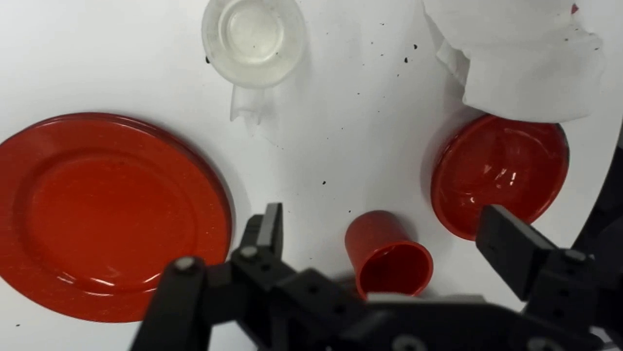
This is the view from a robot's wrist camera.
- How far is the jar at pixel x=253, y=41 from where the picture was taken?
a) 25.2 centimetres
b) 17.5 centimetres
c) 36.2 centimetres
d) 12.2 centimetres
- c) 36.2 centimetres
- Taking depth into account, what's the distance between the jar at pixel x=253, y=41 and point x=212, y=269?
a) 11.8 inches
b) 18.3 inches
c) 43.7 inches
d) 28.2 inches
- a) 11.8 inches
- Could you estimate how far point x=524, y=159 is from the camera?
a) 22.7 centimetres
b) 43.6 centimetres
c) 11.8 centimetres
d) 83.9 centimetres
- b) 43.6 centimetres
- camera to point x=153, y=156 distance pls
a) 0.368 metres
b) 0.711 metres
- a) 0.368 metres
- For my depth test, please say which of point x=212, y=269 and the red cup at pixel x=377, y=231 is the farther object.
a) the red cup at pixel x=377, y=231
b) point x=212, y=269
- a) the red cup at pixel x=377, y=231
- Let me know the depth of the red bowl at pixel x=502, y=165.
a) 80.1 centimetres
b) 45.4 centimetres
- b) 45.4 centimetres
